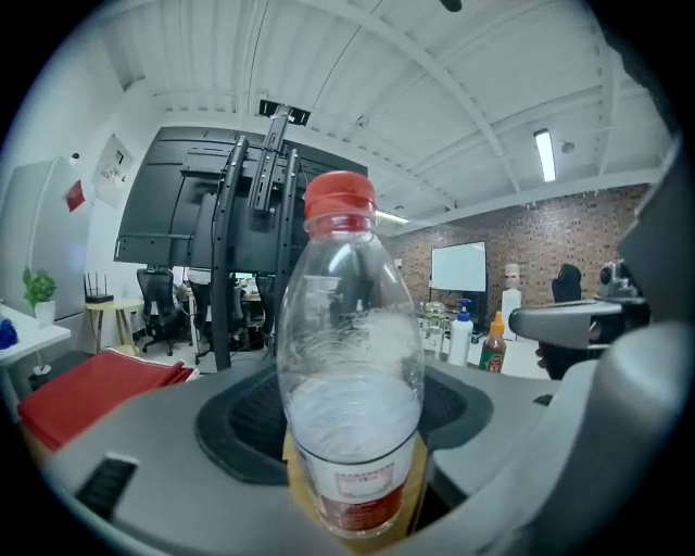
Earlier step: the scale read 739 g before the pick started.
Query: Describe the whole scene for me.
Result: A clear plastic bottle with a red cap stands close to the camera, with grey gripper parts around it. Behind it are a large black panel on a stand, office chairs, a white screen and a brick wall. There's a green plant and some folded red material on the left, and a few more bottles on the right.
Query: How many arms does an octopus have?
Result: An octopus has eight arms.
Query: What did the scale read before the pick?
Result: 739 g
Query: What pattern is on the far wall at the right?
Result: Brown brick pattern
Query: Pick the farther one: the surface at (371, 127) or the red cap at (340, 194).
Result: surface at (371, 127)
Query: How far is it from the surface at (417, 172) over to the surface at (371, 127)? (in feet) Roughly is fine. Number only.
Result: 5
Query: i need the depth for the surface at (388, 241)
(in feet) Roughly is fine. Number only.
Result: 19
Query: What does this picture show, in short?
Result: A fisheye view of a red-capped plastic bottle right in front of a gripper in an office or lab space.
